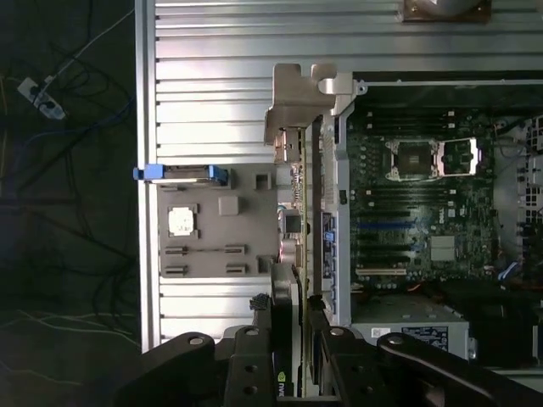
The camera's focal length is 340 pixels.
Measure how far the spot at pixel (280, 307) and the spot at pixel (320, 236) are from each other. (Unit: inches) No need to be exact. 19 in
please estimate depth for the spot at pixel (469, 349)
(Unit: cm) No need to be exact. 46 cm
